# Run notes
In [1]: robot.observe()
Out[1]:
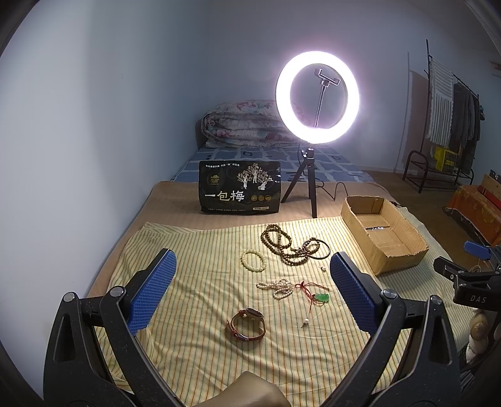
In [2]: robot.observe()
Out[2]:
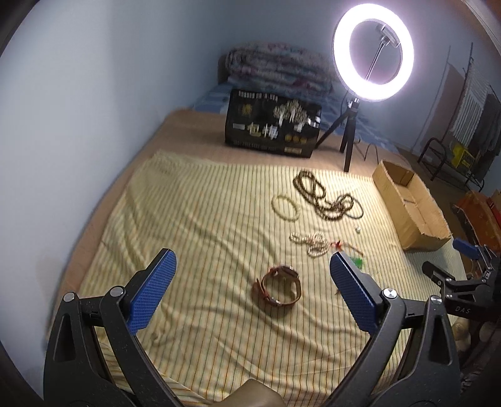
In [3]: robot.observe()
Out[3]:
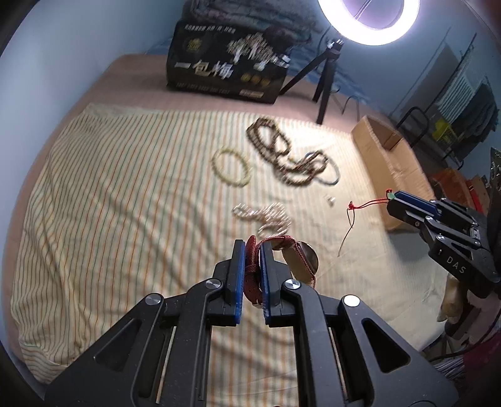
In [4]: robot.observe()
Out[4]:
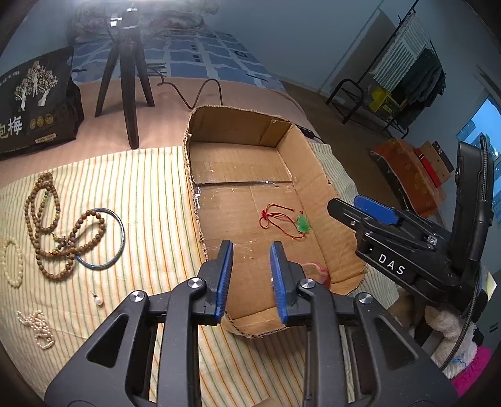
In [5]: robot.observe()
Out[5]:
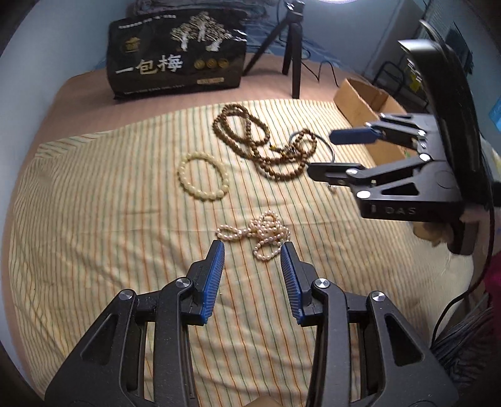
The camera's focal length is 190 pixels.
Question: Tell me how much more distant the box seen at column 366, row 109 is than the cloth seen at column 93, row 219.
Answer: 10cm

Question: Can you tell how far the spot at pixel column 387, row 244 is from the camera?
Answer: 20cm

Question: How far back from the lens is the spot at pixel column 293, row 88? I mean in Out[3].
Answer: 46cm

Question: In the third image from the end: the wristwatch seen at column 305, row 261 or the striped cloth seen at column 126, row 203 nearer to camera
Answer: the wristwatch

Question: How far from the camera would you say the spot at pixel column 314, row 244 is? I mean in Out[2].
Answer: 30cm

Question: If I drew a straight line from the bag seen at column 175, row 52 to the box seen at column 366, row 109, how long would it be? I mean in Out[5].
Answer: 32cm

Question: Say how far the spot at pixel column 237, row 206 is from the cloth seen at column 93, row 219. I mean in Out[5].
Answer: 16cm

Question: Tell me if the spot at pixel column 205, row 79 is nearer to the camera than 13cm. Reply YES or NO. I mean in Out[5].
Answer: NO

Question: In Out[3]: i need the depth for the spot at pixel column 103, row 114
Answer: 24cm

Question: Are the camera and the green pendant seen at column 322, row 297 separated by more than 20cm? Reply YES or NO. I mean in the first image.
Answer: YES

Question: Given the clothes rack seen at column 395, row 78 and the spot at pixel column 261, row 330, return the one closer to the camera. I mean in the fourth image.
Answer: the spot at pixel column 261, row 330

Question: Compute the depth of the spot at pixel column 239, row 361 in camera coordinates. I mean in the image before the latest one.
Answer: 14cm

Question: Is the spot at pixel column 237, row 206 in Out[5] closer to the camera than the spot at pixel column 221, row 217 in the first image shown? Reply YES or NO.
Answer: YES

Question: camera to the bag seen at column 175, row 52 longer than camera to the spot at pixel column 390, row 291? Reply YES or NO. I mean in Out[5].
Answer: YES

